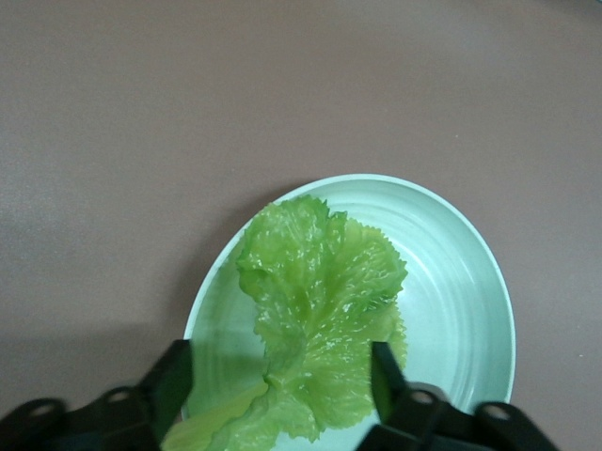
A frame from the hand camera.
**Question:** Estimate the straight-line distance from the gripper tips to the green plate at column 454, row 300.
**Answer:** 4.9 in from the fingertips.

